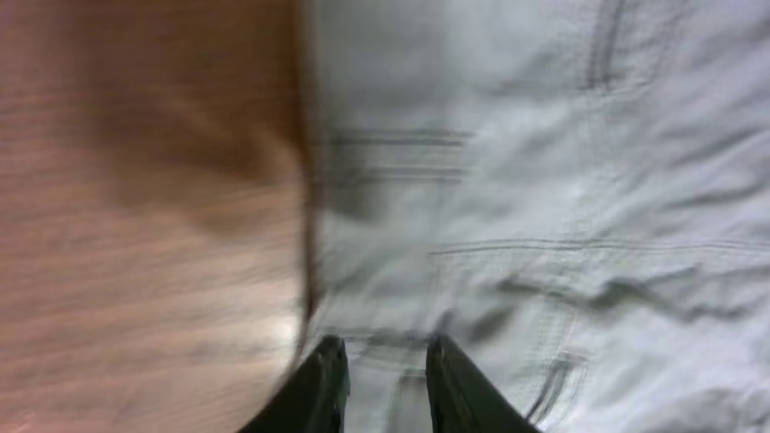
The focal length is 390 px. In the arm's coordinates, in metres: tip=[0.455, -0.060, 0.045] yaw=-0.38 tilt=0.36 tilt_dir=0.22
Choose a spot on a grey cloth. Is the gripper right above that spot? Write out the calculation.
Grey cloth: pixel (542, 128)
Going straight down, the gripper lands at: (341, 269)
Error right in the image: about 0.081 m
Error up in the image: about 0.053 m
Image right, in the arm's axes = (cos(yaw), sin(yaw)) = (cos(-0.38), sin(-0.38)) = (0.929, -0.371)
Image up, in the arm's axes = (-sin(yaw), cos(yaw)) = (0.371, 0.929)
Move = error right * image right + error up * image up = 0.081 * (0.929, -0.371) + 0.053 * (0.371, 0.929) = (0.095, 0.019) m
Goal = tip + move = (0.455, -0.060) + (0.095, 0.019) = (0.550, -0.041) m
Length of the move = sqrt(0.095^2 + 0.019^2) = 0.097 m
Lined up (within 0.02 m)? 0.097 >= 0.02, so no
